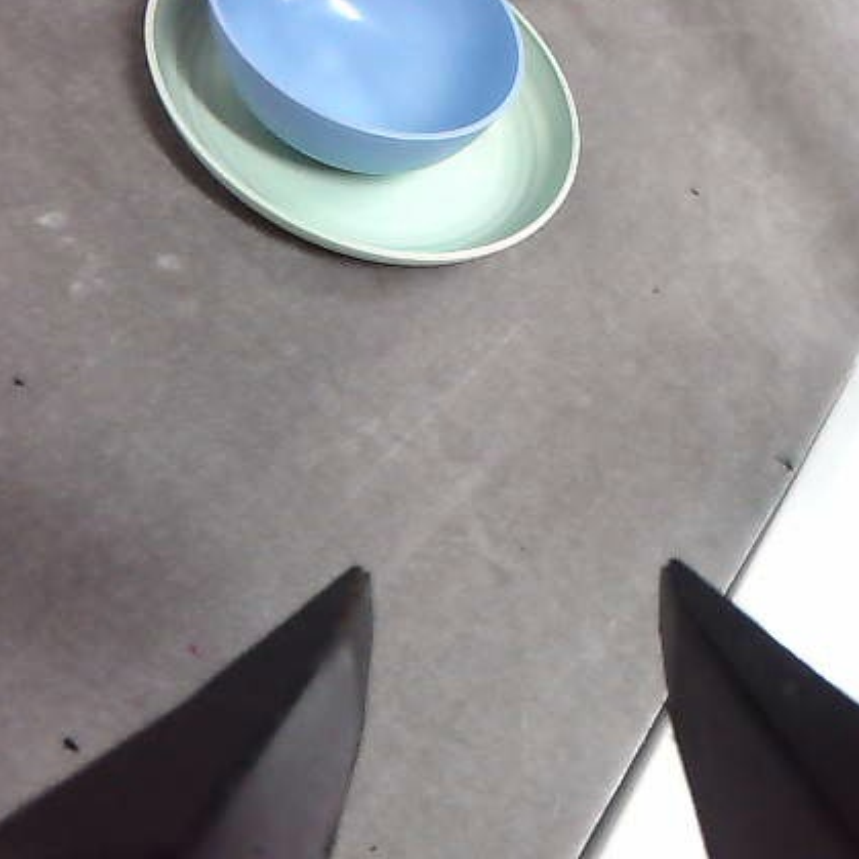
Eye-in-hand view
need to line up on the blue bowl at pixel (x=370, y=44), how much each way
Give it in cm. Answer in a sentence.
Slide 7.4 centimeters left and 6.0 centimeters up.
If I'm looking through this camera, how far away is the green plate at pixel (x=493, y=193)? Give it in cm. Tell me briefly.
About 45.0 centimeters.
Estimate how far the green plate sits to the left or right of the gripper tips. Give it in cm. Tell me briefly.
Something like 1.4 centimeters left.
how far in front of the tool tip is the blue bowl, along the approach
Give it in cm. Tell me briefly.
Roughly 37.9 centimeters.
